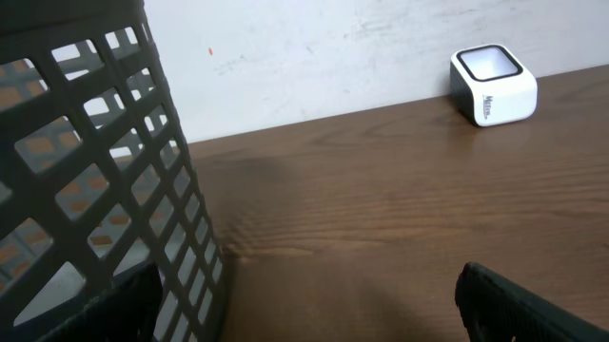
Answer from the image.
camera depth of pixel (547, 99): 485 mm.
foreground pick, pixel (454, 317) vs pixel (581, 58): Pixel (454, 317).
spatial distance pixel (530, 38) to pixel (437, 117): 225 mm.
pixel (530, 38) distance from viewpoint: 528 mm.
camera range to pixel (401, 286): 264 mm.
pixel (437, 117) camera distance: 505 mm.
